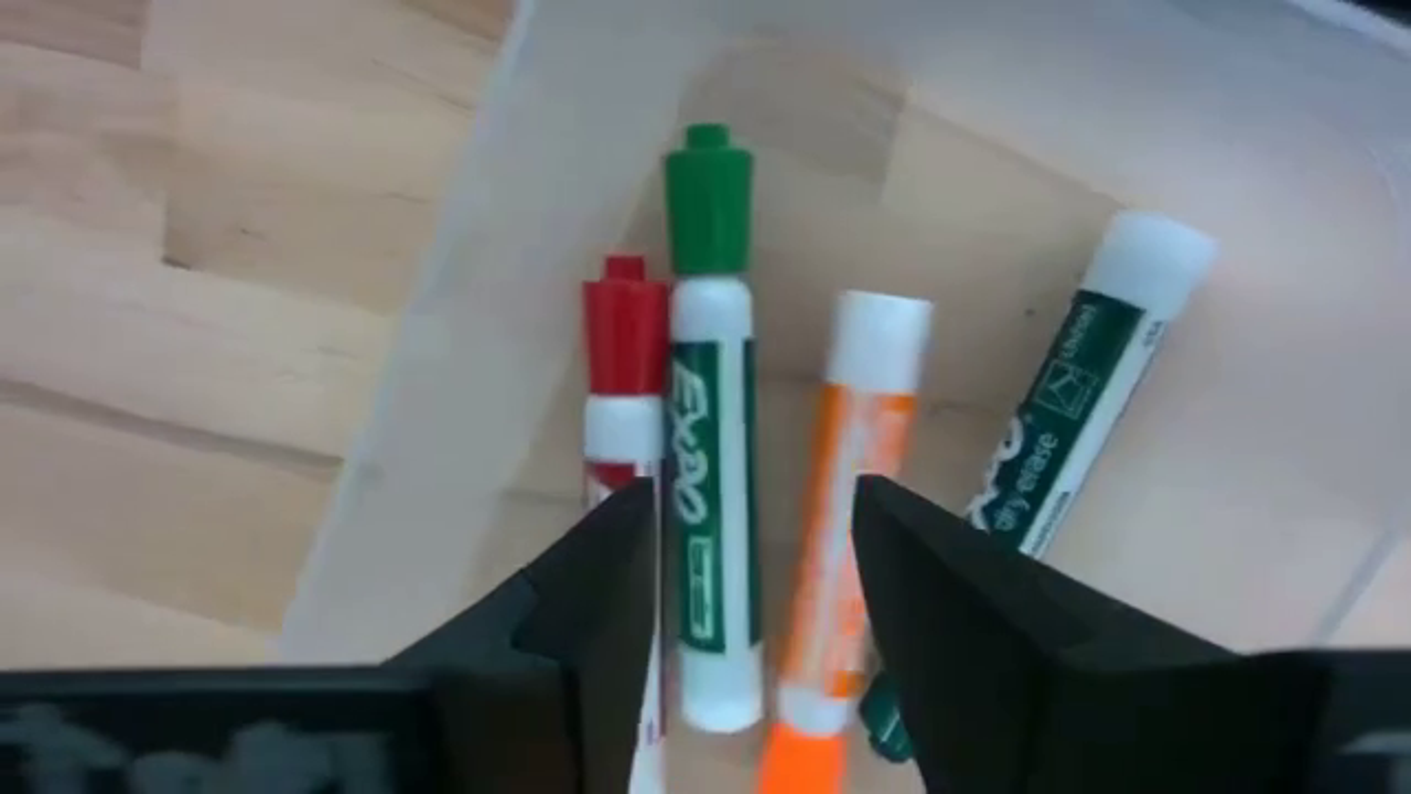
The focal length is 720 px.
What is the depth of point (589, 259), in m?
0.16
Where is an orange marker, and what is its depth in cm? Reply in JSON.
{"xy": [885, 320], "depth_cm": 14.2}
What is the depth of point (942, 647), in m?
0.08
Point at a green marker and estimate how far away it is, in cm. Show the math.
Pixel: (1154, 256)
Opposite edges: (1047, 357), (1128, 402)
Size in pixels = √((1128 − 1047)² + (402 − 357)²) = 93 px
True size ≈ 1.7 cm
Depth = focal length × true size ÷ size in pixels = 720 × 1.7 ÷ 93 = 13.2 cm
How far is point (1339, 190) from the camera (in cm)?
14.3
